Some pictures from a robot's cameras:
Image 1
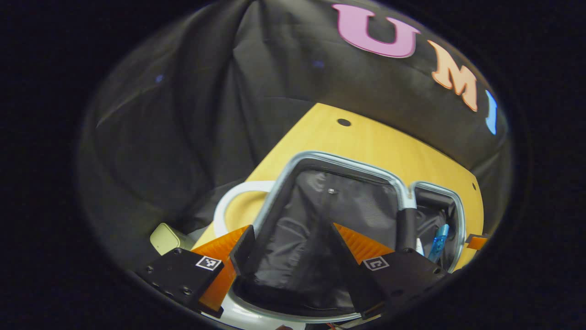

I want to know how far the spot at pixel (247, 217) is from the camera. 9.2 in
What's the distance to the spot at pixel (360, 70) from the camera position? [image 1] 14.8 in
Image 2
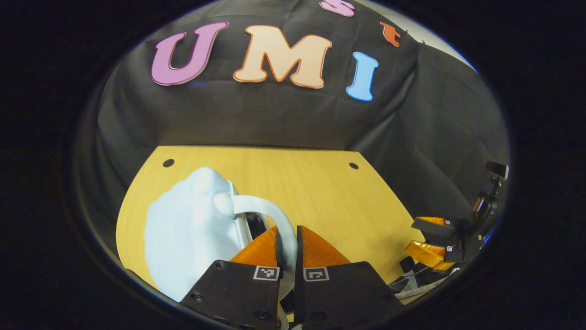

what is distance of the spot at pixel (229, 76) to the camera 14.6 in
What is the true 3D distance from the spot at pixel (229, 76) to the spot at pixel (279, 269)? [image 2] 22.0 in
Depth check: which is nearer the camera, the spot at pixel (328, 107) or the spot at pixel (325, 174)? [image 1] the spot at pixel (325, 174)
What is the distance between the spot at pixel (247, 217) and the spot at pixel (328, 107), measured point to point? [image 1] 22.5 in
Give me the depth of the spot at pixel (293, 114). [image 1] 25.7 in
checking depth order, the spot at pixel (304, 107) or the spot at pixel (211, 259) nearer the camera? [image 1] the spot at pixel (211, 259)
